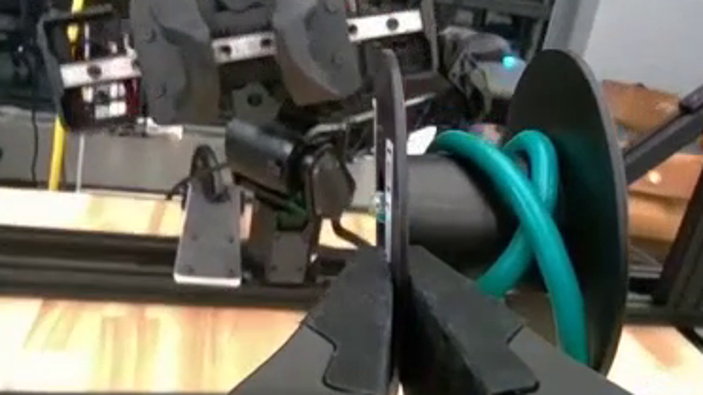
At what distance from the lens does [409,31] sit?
0.297 m

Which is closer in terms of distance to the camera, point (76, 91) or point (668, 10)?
point (76, 91)

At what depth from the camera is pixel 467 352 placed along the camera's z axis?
67mm

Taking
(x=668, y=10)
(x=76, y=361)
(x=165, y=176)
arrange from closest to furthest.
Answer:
(x=76, y=361) → (x=668, y=10) → (x=165, y=176)

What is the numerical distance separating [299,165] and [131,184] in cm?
215.9

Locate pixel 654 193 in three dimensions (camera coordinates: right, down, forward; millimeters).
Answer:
(668, -10, 1379)

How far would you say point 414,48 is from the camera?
0.306 m

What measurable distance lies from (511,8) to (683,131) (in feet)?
10.923

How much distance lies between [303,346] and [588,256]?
8.0 centimetres

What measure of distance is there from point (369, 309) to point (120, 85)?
243 millimetres

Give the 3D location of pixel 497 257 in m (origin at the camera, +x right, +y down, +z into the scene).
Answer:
(0.030, 0.012, 0.128)

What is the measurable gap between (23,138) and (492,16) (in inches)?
103.14

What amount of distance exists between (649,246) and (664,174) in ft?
0.557

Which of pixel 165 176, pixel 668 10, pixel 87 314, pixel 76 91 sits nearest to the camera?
pixel 76 91

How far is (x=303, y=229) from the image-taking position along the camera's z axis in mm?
459

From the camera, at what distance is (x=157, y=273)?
468mm

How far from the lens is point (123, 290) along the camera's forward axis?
1.482 ft

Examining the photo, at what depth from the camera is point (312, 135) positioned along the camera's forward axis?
0.420 meters

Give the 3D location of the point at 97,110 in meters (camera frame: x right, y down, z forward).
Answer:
(-0.122, -0.042, 0.285)

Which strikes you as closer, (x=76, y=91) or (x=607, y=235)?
(x=607, y=235)

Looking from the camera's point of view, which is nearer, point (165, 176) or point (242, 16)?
point (242, 16)

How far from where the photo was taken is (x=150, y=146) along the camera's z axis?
111.31 inches

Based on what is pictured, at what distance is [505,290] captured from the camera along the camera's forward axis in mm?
125
